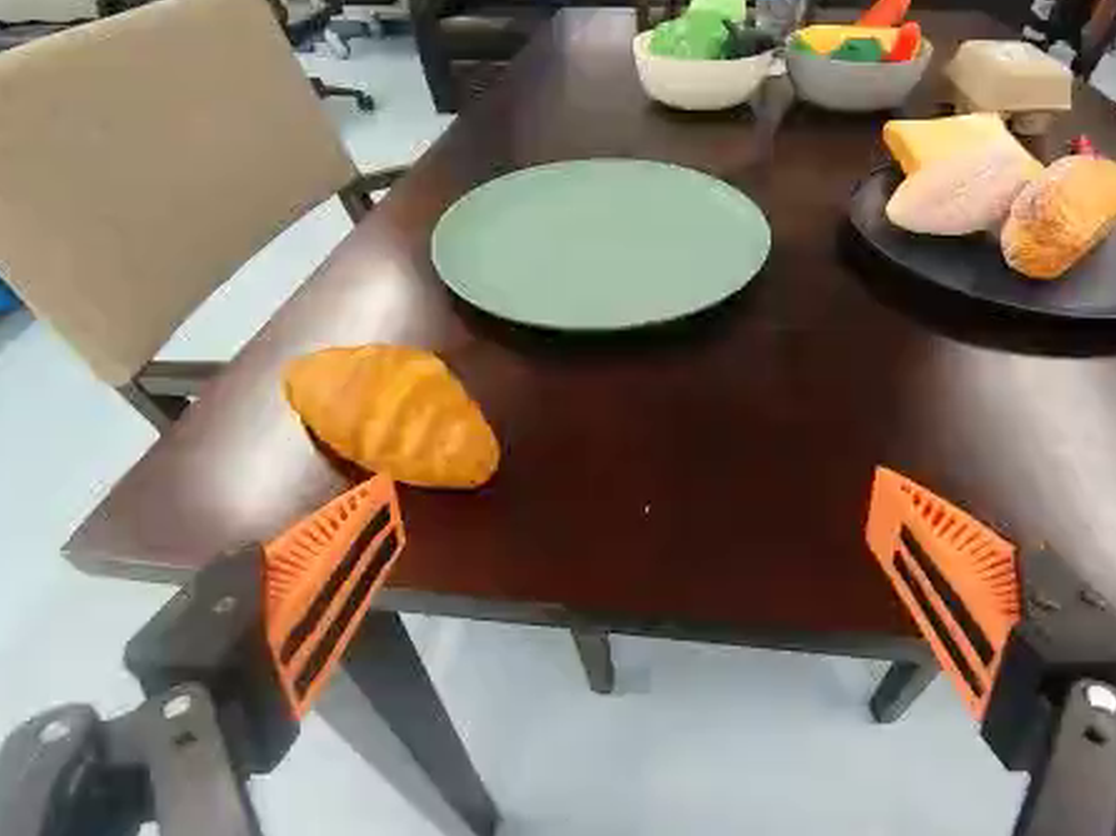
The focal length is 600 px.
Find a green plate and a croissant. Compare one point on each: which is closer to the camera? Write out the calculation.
Green plate: pixel (579, 246), depth ≈ 46.3 cm
Croissant: pixel (386, 404), depth ≈ 28.8 cm
Depths: 28.8 < 46.3
Closer: croissant
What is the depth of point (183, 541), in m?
0.274
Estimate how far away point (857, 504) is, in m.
0.291
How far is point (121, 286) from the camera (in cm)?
54.5
